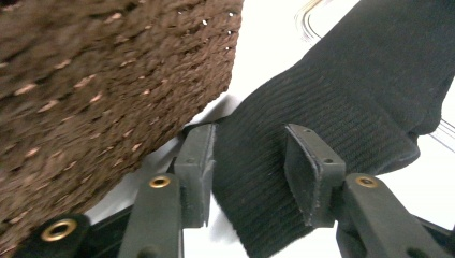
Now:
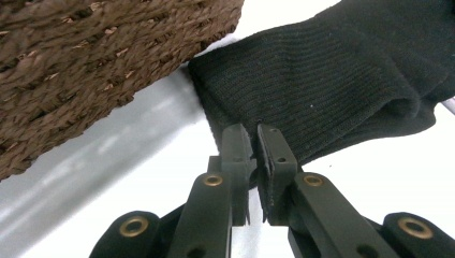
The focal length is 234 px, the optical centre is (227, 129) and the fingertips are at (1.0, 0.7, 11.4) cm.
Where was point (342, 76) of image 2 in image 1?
[342, 122]
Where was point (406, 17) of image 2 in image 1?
[388, 49]
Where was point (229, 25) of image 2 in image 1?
[222, 87]
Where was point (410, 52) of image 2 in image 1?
[392, 90]
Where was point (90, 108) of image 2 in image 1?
[104, 181]
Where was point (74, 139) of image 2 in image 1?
[91, 208]
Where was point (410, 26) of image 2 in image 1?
[392, 58]
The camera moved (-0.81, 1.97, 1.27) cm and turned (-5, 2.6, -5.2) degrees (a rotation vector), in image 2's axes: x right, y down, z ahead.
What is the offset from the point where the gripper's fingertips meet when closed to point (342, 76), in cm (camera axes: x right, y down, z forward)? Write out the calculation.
Same point in image 1: (342, 122)
Lens distortion: small
Corrected for the turn = (342, 122) rotated by (5, -2.6, 5.2) degrees = (331, 112)
Disparity in y = 112 - 76 = 36 px
Pixels from centre = 112 - 129 = -17 px
Depth = (focal length · move down - pixels from centre · move ahead) / disparity = (234 · 1.97 - (-17) · 1.27) / 36 = (460.98 - (-21.59)) / 36 = 482.57 / 36 = 13.4 cm
Right of the camera = (x - centre x) · depth / focal length = (342 - 227) · 13.4 / 234 = 6.6 cm
Down from the camera = (y - centre y) · depth / focal length = (76 - 129) · 13.4 / 234 = -3.0 cm
Offset = (right, down, depth) - fingertips = (6.6, -3.0, 13.4) - (1.0, 0.7, 11.4) = (5.6, -3.7, 2.0) cm
Between the fingers? no
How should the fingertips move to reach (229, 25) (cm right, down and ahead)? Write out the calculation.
Same point in image 1: (222, 87)
Lens distortion: small
Corrected for the turn = (222, 87) rotated by (5, -2.6, 5.2) degrees = (216, 65)
Disparity in y = 65 - 25 = 40 px
Pixels from centre = 65 - 129 = -64 px
Depth = (focal length · move down - pixels from centre · move ahead) / disparity = (234 · 1.97 - (-64) · 1.27) / 40 = (460.98 - (-81.28)) / 40 = 542.26 / 40 = 13.6 cm
Right of the camera = (x - centre x) · depth / focal length = (229 - 227) · 13.6 / 234 = 0.1 cm
Down from the camera = (y - centre y) · depth / focal length = (25 - 129) · 13.6 / 234 = -6.0 cm
Offset = (right, down, depth) - fingertips = (0.1, -6.0, 13.6) - (1.0, 0.7, 11.4) = (-0.9, -6.7, 2.2) cm
Between the fingers? no
